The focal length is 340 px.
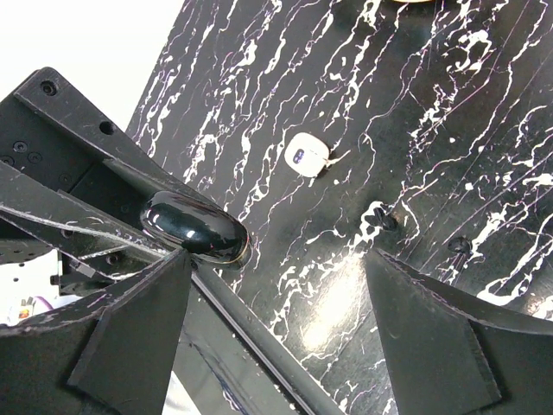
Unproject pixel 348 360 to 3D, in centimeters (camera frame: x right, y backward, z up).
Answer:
(7.2, -35.2, -15.5)

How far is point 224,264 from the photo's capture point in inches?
6.14

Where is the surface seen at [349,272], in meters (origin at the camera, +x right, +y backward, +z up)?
(0.075, -0.366, -0.066)

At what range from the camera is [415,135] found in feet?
1.135

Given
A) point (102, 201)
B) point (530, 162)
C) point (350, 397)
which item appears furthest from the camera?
point (350, 397)

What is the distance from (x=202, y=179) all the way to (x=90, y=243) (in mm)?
339

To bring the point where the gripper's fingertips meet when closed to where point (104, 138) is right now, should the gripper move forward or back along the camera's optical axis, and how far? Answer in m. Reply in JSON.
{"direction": "forward", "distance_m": 0.028}

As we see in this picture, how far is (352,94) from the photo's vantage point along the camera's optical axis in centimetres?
39.5

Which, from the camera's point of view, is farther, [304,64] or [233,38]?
[233,38]

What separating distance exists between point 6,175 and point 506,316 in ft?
0.659

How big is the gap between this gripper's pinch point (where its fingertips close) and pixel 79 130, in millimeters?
122

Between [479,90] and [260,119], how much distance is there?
0.267m

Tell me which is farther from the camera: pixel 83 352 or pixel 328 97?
pixel 328 97

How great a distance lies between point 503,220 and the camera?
0.955 feet

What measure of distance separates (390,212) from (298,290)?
0.139m

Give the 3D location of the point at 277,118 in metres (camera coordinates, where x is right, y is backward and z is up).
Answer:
(-0.003, -0.455, 0.125)

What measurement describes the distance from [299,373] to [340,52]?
0.384 m

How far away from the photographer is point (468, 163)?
31.3cm

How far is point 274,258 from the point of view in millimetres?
425

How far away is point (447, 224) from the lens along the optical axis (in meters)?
0.316

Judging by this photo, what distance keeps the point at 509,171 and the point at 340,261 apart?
180 mm

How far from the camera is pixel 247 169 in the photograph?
0.472 metres

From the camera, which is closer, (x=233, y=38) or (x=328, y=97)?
(x=328, y=97)

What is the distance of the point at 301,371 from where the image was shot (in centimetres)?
38.2

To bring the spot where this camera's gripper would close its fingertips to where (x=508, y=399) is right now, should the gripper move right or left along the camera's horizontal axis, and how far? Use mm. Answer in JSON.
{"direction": "right", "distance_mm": 43}

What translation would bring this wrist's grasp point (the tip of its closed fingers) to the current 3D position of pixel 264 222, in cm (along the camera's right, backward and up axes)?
(-1.8, -29.2, 0.4)

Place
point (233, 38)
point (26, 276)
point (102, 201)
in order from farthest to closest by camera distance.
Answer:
point (233, 38) → point (26, 276) → point (102, 201)
